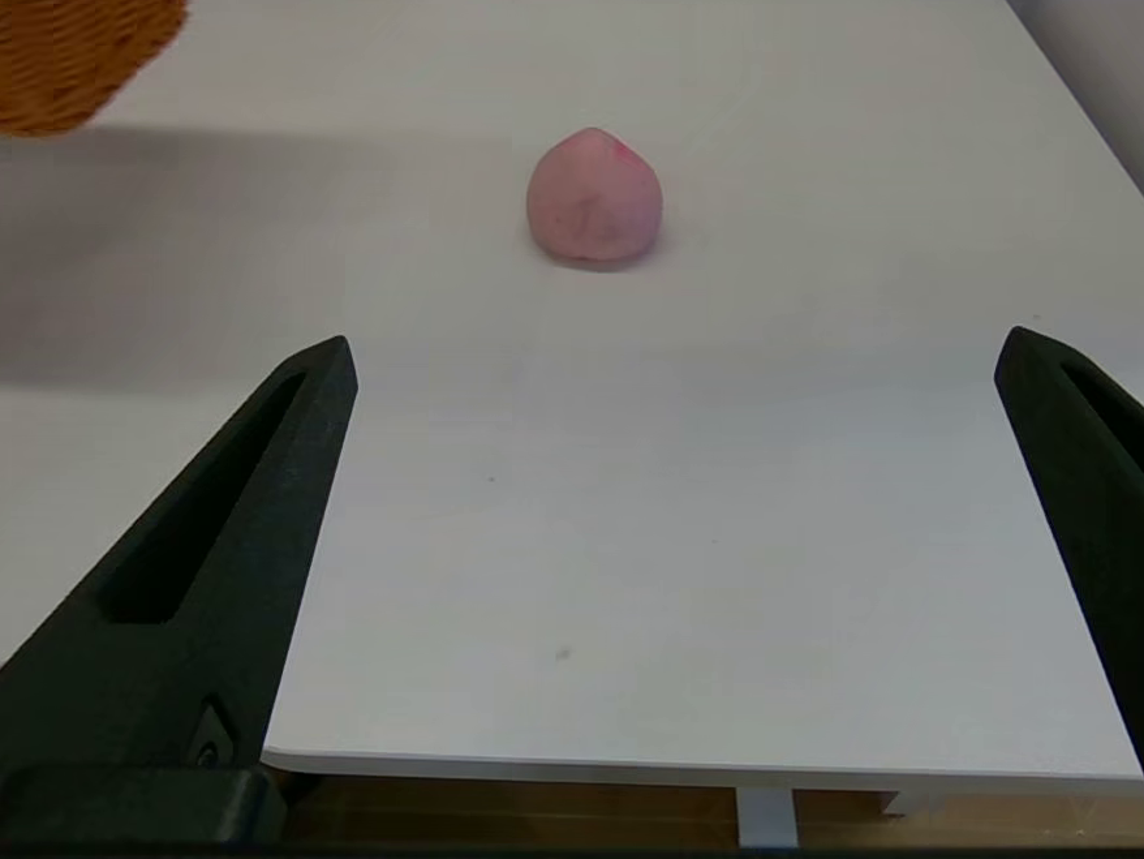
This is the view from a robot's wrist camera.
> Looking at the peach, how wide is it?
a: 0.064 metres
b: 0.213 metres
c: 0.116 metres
a
